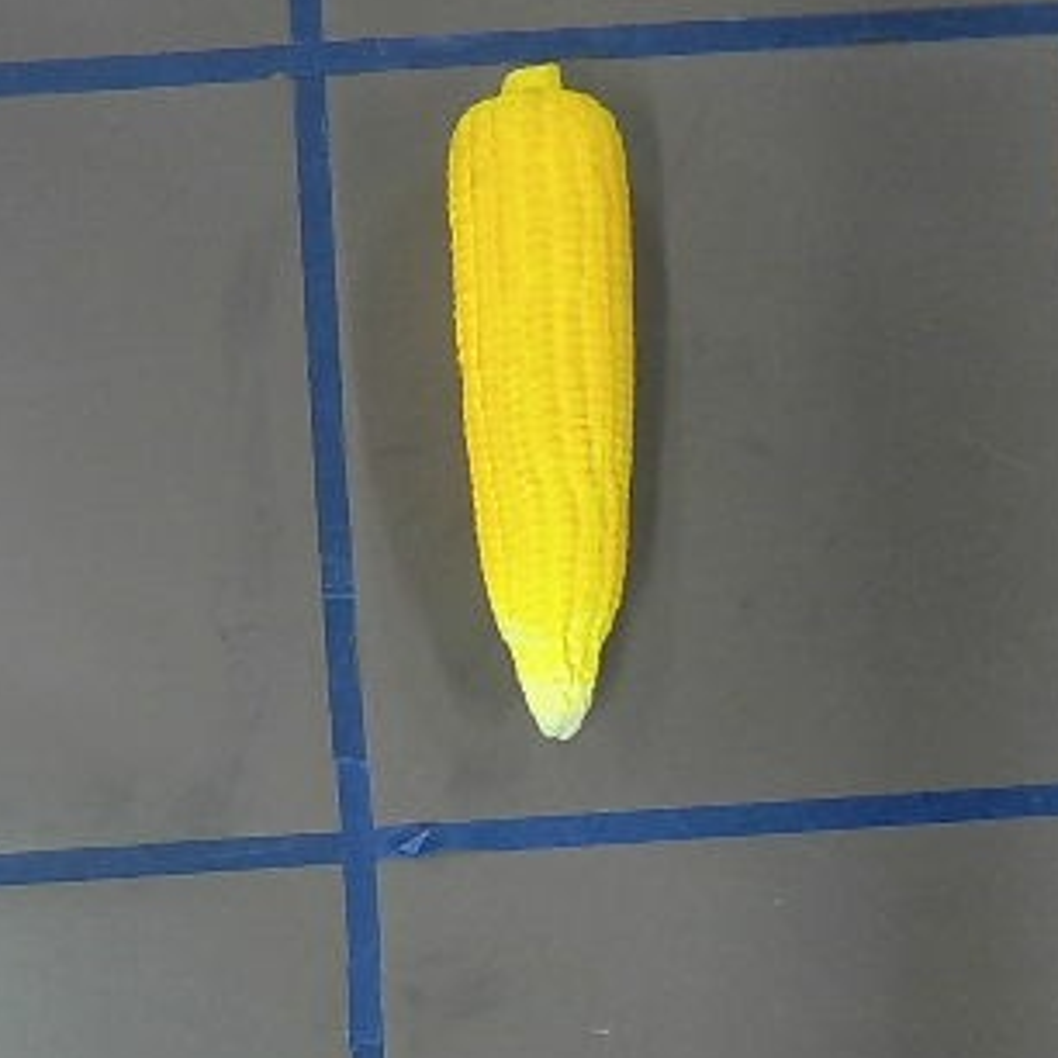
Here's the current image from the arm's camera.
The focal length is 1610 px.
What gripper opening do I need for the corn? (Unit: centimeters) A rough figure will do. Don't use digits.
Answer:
five centimetres
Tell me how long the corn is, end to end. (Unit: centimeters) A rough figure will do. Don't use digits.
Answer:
nineteen centimetres
